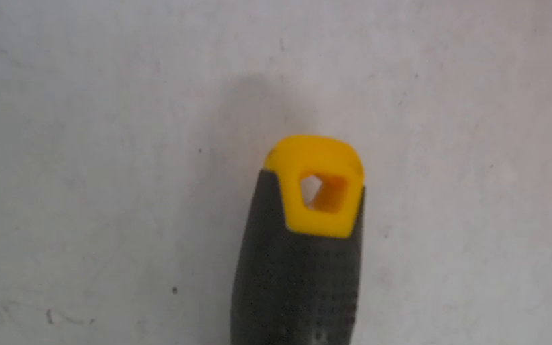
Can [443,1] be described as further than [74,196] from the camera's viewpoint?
Yes

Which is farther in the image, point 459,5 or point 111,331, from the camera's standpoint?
point 459,5

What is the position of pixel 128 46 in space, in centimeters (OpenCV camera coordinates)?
(-3.0, -2.3, 9.2)

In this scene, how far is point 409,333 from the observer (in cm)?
11.5

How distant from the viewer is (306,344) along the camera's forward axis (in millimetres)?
77

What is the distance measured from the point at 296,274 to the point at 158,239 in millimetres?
33

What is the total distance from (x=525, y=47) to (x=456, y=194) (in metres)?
0.036

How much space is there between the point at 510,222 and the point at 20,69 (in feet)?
0.387

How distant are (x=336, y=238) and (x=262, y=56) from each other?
4.2 centimetres

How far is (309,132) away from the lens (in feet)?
0.344

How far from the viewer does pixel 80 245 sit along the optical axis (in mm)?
89

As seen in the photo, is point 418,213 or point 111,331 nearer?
point 111,331

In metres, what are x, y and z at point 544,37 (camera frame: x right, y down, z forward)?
(0.062, -0.029, 0.124)

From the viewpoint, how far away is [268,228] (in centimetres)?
8.0

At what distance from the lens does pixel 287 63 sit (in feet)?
0.338

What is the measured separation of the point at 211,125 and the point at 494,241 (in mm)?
77

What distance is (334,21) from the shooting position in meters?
0.106

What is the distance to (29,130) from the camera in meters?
0.086

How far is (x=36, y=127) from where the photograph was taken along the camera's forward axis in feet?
0.283

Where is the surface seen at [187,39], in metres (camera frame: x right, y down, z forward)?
(-0.019, -0.025, 0.096)

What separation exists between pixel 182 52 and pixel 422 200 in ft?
0.211
